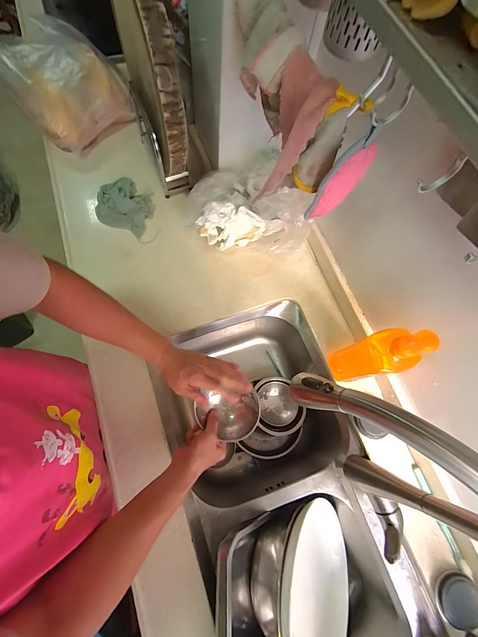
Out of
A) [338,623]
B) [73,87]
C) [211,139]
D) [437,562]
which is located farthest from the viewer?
[211,139]

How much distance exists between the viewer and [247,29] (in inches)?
15.99

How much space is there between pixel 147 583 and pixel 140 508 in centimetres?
21.3

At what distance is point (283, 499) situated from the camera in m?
0.570

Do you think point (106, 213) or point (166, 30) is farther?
point (106, 213)

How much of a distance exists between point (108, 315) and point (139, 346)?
7.6 cm

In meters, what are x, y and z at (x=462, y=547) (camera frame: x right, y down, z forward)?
(0.414, 0.430, 0.523)

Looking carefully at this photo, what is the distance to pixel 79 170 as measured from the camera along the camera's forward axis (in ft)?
2.478

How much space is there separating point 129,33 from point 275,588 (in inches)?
46.22

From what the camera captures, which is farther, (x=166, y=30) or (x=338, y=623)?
(x=338, y=623)

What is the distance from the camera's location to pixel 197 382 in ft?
1.558

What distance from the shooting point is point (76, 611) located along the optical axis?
11.18 inches

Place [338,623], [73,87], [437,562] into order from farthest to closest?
1. [73,87]
2. [338,623]
3. [437,562]

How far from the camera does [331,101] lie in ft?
1.007

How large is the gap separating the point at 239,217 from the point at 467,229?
0.440 meters

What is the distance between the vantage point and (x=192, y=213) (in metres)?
0.645

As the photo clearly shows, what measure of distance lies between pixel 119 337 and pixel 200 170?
1.777ft

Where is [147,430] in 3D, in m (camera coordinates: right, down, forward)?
(-0.196, 0.238, 0.553)

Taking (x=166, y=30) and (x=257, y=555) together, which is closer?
(x=166, y=30)

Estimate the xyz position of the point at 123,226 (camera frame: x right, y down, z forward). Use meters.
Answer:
(-0.309, -0.242, 0.696)

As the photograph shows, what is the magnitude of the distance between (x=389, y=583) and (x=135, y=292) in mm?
826

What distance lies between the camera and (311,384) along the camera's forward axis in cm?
35.2

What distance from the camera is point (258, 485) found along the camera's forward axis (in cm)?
62.4
